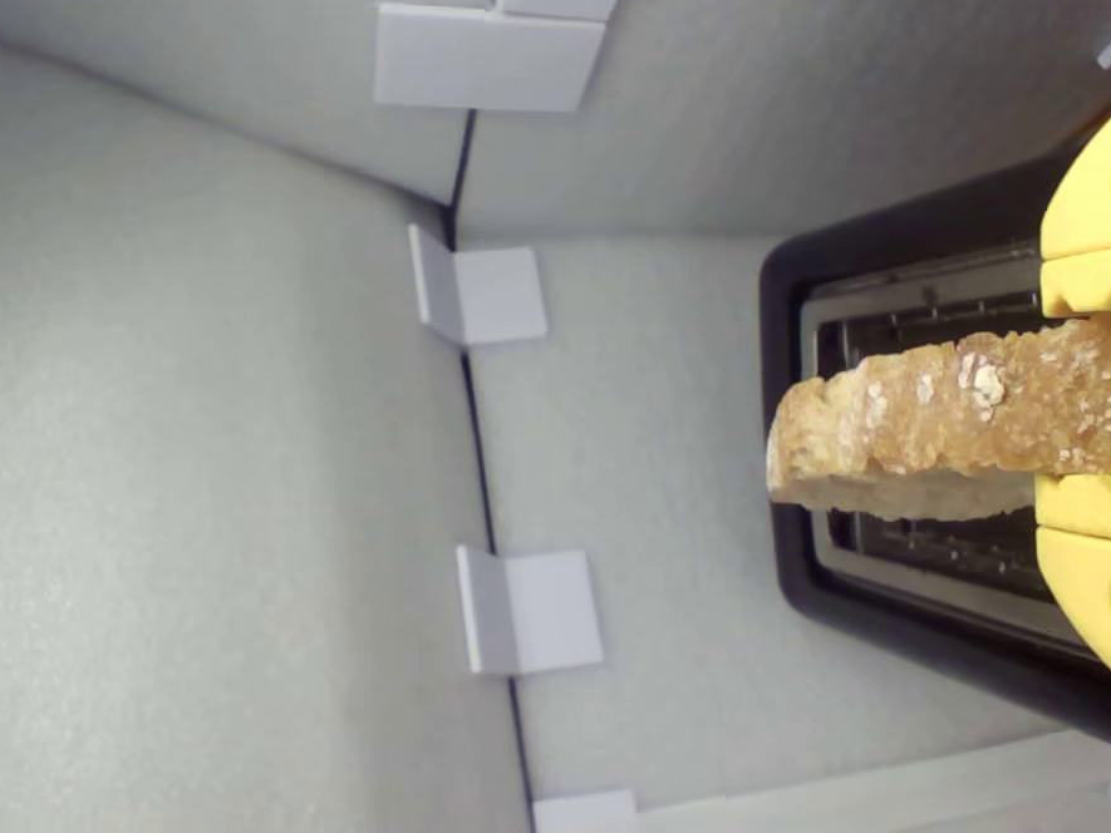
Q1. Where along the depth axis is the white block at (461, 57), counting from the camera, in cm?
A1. approximately 51.5 cm

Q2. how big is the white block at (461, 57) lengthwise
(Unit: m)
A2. approximately 0.122 m

